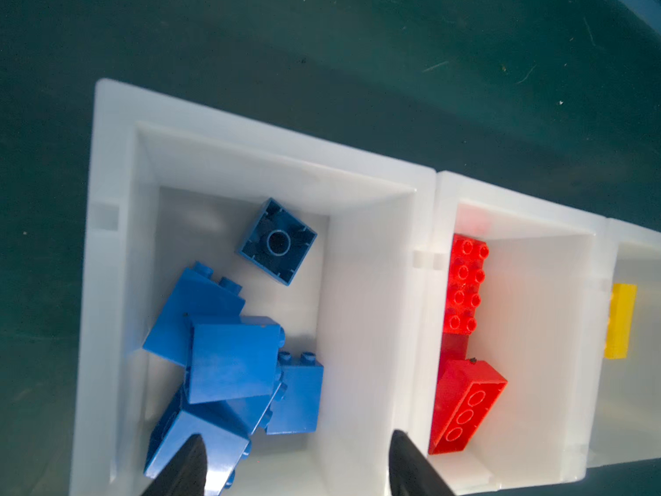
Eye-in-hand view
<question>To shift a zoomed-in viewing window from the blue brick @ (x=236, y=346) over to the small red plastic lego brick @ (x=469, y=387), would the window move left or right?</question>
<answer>right</answer>
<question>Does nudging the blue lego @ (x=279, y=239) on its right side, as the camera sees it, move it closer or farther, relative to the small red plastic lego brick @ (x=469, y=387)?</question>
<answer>farther</answer>
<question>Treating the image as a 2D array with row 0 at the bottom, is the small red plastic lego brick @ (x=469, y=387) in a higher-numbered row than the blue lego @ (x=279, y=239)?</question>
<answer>no</answer>
